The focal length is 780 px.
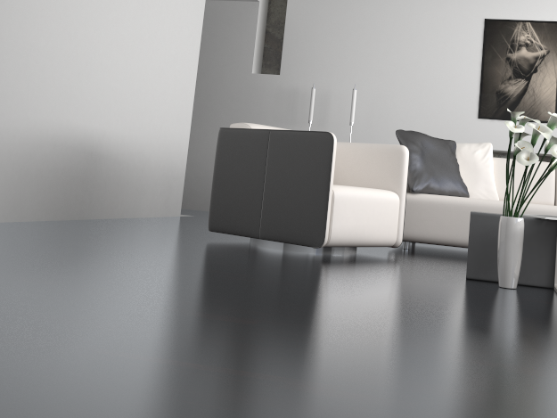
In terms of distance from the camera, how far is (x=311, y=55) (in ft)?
26.4

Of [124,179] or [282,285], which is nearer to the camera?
[282,285]

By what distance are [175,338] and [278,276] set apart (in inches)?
53.3

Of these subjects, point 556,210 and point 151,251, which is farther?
point 556,210

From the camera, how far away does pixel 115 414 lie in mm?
1265

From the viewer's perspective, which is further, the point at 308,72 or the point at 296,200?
the point at 308,72

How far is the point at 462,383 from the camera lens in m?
1.64

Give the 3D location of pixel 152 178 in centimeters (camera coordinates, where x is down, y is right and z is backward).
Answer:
(-25, -99, -635)

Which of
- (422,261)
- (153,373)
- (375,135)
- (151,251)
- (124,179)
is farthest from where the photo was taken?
(375,135)

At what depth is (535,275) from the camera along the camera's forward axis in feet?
12.0

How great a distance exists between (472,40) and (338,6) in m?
1.44

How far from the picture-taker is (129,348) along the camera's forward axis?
171 cm

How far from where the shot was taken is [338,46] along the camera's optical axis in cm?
795

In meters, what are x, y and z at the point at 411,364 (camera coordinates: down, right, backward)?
(0.34, 0.29, -1.79)

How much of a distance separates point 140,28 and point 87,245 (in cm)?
257

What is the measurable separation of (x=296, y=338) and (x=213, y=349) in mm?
273

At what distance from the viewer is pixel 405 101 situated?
305 inches

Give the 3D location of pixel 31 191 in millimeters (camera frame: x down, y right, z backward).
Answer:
(-117, -1473, -4854)

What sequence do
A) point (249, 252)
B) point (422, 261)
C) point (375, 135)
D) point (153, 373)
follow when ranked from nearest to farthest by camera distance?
point (153, 373), point (249, 252), point (422, 261), point (375, 135)

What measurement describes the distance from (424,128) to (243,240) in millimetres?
3378

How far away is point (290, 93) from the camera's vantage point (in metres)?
8.11

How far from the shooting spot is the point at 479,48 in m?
7.53

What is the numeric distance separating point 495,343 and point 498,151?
231 inches
